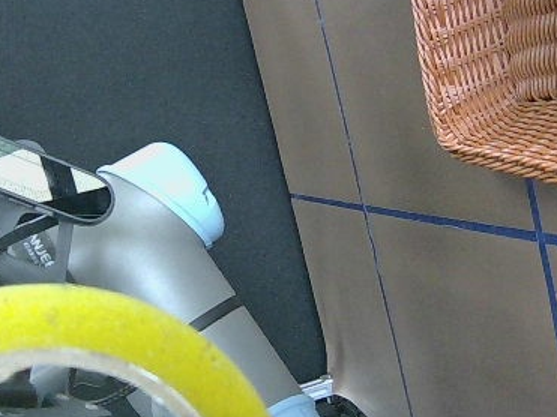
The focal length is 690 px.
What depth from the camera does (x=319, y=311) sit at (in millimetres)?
1397

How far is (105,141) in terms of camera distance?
51.57 inches

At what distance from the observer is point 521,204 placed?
610 mm

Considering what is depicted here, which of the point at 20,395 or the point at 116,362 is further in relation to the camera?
the point at 20,395

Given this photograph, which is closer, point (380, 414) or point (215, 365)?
point (215, 365)

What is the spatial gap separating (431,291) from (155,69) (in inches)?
28.78

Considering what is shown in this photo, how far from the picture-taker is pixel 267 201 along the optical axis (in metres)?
1.383

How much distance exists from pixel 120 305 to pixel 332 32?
0.801 m

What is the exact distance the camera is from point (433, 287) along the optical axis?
0.835m

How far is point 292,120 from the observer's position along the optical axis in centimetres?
121.8

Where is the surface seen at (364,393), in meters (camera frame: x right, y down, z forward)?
(0.150, 0.326, 1.238)

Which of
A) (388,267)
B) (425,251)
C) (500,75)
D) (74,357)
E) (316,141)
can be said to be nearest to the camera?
(74,357)

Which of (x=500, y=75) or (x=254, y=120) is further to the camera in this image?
(x=254, y=120)

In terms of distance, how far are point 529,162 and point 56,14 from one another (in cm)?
104.2

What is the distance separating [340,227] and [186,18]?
0.523 meters

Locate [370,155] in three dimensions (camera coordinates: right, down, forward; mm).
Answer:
(118, -69, 913)

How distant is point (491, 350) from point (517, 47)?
33.7 cm

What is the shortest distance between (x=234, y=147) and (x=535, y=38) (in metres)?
0.886

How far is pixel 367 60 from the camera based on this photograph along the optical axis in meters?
0.843

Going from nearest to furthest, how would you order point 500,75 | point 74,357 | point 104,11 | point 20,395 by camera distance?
point 74,357 → point 20,395 → point 500,75 → point 104,11

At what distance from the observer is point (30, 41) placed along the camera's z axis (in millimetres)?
1262

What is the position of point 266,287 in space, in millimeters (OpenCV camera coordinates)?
(-25, 158, 1395)

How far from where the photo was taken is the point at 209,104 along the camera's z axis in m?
1.346
